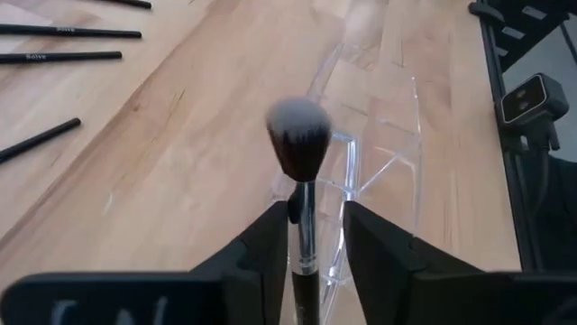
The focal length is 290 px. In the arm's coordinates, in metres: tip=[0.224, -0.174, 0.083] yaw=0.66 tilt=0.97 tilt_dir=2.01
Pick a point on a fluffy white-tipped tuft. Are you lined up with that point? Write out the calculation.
Fluffy white-tipped tuft: pixel (299, 135)
Spot straight below the gripper: (262, 274)
Offset right in the image ≈ -0.016 m (measured in the arm's xy plane; from this camera angle, the point appears right of the landing spot)
Offset up in the image ≈ 0.011 m
Image right, in the arm's axes = (cos(yaw), sin(yaw)) = (cos(0.66), sin(0.66)) = (0.790, 0.613)
Image up, in the arm's axes = (-sin(yaw), cos(yaw)) = (-0.613, 0.790)
Move = offset right * image right + offset up * image up = -0.016 * (0.790, 0.613) + 0.011 * (-0.613, 0.790) = (-0.019, -0.001) m
New position = tip + move = (0.224, -0.174) + (-0.019, -0.001) = (0.205, -0.175) m
Length of the move = sqrt((-0.019)^2 + (-0.001)^2) = 0.019 m
Lined up (within 0.02 m)? 0.019 < 0.02, so yes
